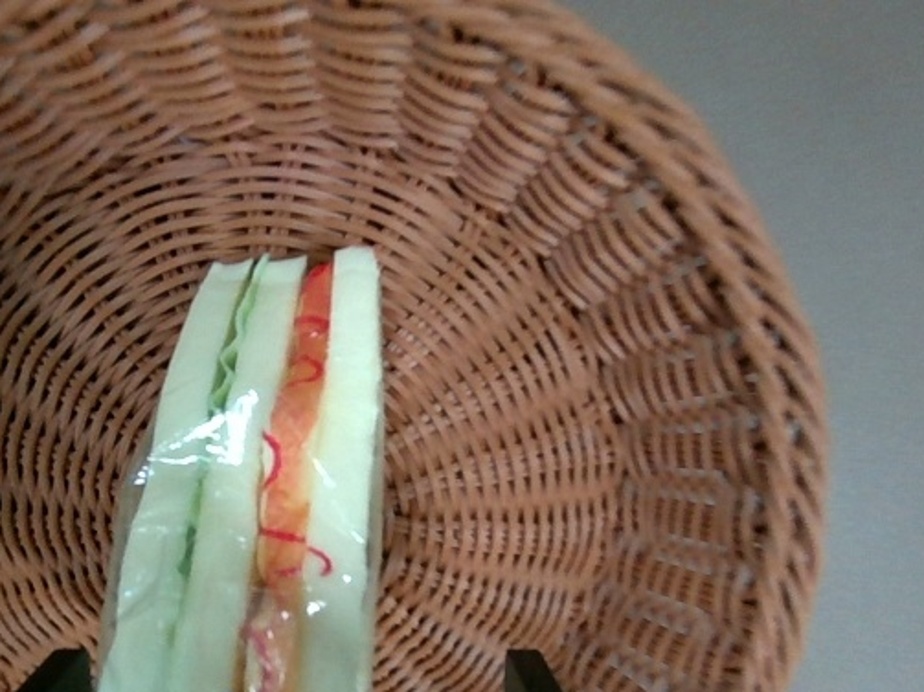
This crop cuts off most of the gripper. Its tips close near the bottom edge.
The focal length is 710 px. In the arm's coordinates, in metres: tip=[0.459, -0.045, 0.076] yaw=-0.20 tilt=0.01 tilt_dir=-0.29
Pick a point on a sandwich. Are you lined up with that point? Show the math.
Sandwich: pixel (247, 588)
Spot straight below the gripper: (312, 678)
Offset right in the image ≈ -0.010 m
Offset up in the image ≈ 0.032 m
Image right, in the arm's axes = (cos(yaw), sin(yaw)) = (cos(-0.20), sin(-0.20)) = (0.980, -0.199)
Image up, in the arm's axes = (-sin(yaw), cos(yaw)) = (0.199, 0.980)
Move = offset right × image right + offset up × image up = -0.010 × (0.980, -0.199) + 0.032 × (0.199, 0.980) = (-0.003, 0.033) m
Goal = tip + move = (0.459, -0.045) + (-0.003, 0.033) = (0.456, -0.012) m
Length of the move = √((-0.003)² + 0.033²) = 0.033 m
Lined up (within 0.02 m)? 0.033 ≥ 0.02, so no
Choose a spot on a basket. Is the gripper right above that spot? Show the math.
Basket: pixel (599, 423)
Spot straight below the gripper: (312, 678)
Offset right in the image ≈ 0.085 m
Offset up in the image ≈ 0.050 m
Image right, in the arm's axes = (cos(yaw), sin(yaw)) = (cos(-0.20), sin(-0.20)) = (0.980, -0.199)
Image up, in the arm's axes = (-sin(yaw), cos(yaw)) = (0.199, 0.980)
Move = offset right × image right + offset up × image up = 0.085 × (0.980, -0.199) + 0.050 × (0.199, 0.980) = (0.093, 0.032) m
Goal = tip + move = (0.459, -0.045) + (0.093, 0.032) = (0.552, -0.013) m
Length of the move = √(0.093² + 0.032²) = 0.098 m
Lined up (within 0.02 m)? 0.098 ≥ 0.02, so no
